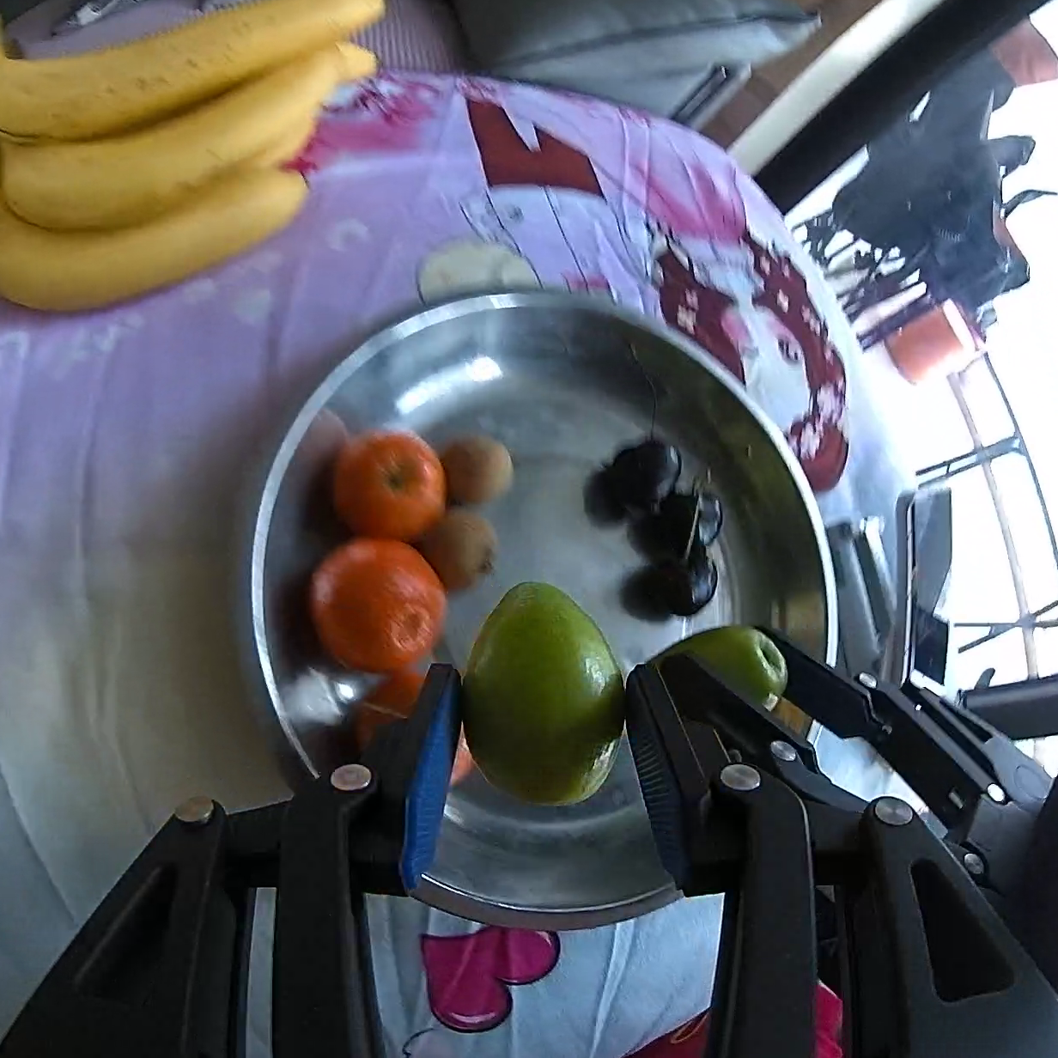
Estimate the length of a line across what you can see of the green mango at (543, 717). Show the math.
Physical span: about 5.3 cm
Endpoints: (543, 582), (543, 805)
Apparent span = 805 - 582 = 223 px
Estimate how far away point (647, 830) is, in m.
0.179
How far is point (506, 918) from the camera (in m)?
0.129
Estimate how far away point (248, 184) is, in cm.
16.3
